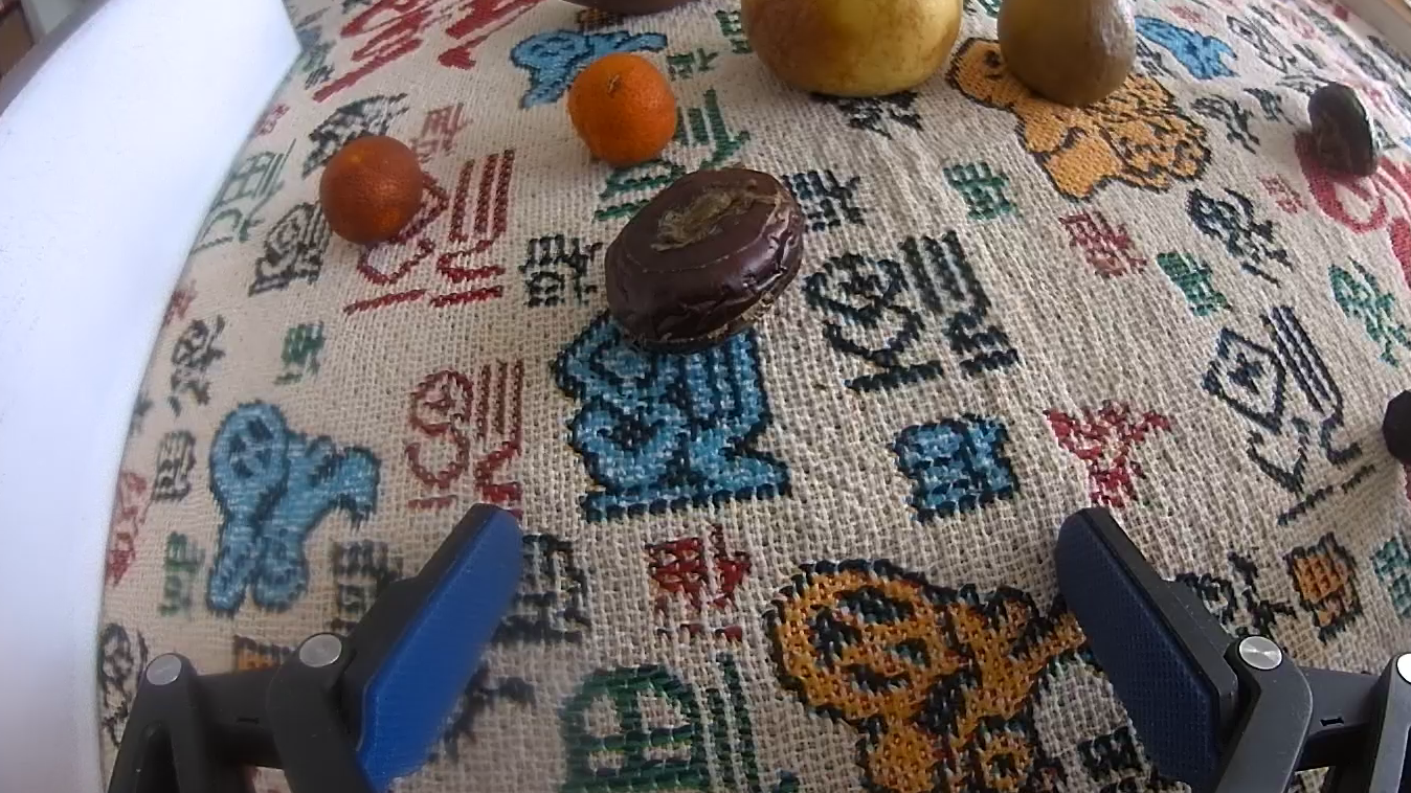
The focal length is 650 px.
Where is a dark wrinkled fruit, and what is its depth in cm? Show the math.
Location: (713, 249)
Edge pixels: (627, 335), (780, 182)
Apparent size = √((780 − 627)² + (335 − 182)²) = 216 px
Real size ≈ 4.3 cm
Depth = focal length × real size / apparent size = 650 × 4.3 / 216 = 12.9 cm
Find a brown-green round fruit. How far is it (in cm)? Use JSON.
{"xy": [1067, 22], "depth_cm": 16.7}
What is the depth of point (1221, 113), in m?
0.19
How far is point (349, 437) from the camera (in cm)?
12.1
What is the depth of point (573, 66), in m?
0.21
